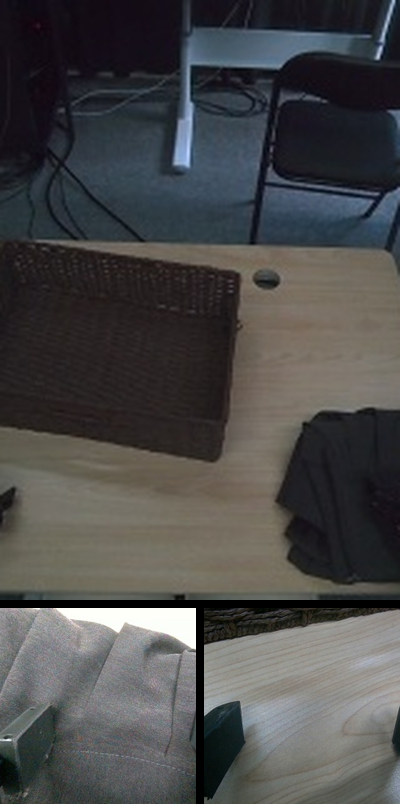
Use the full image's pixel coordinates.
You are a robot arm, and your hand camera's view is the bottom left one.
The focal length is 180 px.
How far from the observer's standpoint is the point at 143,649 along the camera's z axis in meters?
0.123

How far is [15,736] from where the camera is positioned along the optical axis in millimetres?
64

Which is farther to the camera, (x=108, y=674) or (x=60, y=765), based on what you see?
(x=108, y=674)

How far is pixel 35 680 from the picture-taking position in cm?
11.1

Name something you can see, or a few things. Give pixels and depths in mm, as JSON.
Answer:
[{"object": "dark folded cloth", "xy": [127, 682], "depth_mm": 115}]

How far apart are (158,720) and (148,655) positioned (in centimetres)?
4.9

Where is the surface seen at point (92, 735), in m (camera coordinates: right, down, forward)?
(-0.003, 0.018, 0.110)

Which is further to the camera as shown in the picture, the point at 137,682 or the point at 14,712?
the point at 137,682

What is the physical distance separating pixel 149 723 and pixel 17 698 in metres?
0.075

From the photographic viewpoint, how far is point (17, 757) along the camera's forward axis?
6.4cm

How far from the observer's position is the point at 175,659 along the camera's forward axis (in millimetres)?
124

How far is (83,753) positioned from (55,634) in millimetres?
81

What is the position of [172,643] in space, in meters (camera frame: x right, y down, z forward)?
(0.057, -0.048, 0.133)

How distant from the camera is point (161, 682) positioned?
0.384ft

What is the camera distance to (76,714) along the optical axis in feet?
0.371

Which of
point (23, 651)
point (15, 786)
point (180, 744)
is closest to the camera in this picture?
point (15, 786)

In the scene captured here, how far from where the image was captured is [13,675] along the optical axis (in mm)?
109
